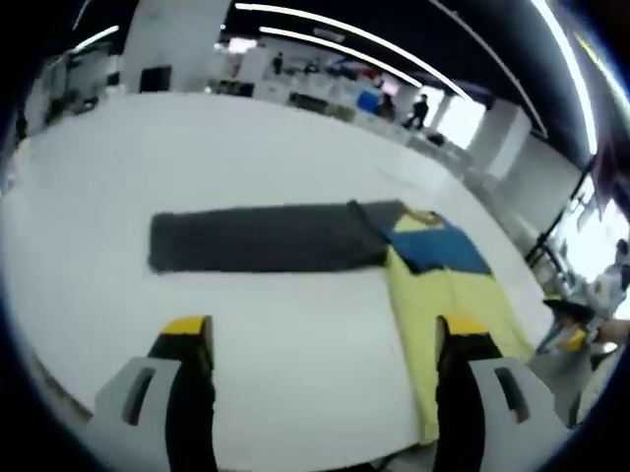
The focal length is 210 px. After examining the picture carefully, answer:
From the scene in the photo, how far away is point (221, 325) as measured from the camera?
15.4 centimetres

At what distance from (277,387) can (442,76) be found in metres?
6.45

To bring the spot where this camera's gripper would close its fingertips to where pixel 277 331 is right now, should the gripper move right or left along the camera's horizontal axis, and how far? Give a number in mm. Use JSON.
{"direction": "left", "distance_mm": 39}

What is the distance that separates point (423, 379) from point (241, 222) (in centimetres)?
28.3

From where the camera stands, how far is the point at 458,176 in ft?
7.21

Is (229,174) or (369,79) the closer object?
(229,174)

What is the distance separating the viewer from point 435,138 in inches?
104.28

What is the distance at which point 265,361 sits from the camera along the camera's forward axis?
145mm

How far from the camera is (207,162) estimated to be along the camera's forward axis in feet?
1.07

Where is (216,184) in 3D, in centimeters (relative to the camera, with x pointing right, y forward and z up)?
(-16.7, 29.1, 7.1)

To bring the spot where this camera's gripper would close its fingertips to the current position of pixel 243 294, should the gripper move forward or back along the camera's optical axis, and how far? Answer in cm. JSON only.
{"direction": "forward", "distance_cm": 6.1}

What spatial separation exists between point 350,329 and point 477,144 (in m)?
5.03

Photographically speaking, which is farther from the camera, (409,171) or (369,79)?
(369,79)

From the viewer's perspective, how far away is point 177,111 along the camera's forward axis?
49.7cm

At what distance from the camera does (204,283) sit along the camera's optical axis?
0.577 ft

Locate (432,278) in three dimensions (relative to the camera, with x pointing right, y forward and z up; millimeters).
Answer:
(173, 293, -77)

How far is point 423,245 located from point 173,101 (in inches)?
39.66

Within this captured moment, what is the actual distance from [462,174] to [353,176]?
247.4 cm

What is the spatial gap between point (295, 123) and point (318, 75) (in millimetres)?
1743

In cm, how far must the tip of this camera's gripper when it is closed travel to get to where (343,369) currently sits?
8.7

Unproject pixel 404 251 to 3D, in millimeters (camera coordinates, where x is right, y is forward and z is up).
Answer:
(126, 308, -33)

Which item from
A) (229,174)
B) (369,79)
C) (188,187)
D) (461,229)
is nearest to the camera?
(188,187)

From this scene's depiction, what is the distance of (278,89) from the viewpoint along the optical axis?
183.3 cm

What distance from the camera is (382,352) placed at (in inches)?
7.22

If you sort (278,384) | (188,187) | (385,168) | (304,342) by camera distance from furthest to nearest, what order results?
1. (385,168)
2. (188,187)
3. (304,342)
4. (278,384)

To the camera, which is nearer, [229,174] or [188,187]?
[188,187]

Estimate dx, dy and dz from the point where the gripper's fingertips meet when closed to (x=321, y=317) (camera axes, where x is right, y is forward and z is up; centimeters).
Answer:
(0.1, 7.2, -3.6)
